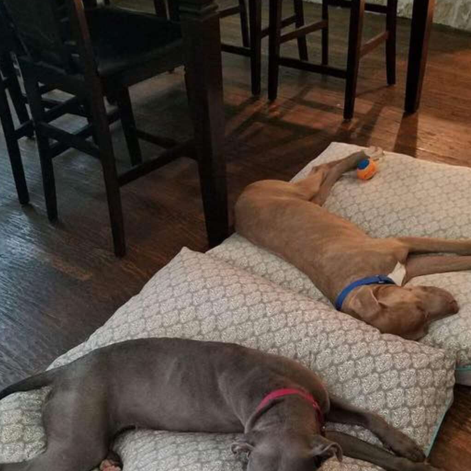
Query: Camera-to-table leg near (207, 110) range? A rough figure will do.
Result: 2.7 m
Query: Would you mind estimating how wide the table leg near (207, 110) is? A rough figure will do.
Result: 0.1 m
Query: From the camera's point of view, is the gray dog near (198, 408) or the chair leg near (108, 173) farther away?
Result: The chair leg
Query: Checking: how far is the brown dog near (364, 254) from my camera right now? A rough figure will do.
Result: 2.6 m
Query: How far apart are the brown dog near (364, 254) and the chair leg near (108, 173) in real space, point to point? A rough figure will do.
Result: 0.9 m
